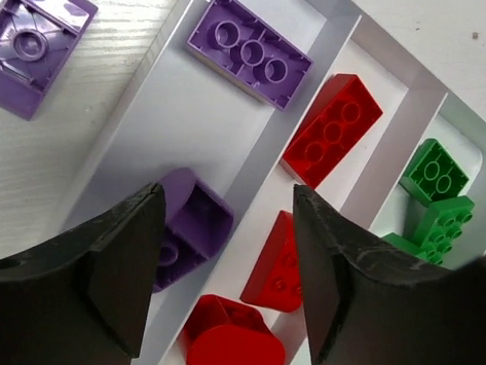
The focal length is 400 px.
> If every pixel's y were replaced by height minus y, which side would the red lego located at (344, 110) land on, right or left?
right
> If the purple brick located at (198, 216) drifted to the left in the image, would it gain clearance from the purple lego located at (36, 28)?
no
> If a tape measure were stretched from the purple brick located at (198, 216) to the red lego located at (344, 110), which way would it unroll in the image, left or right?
right
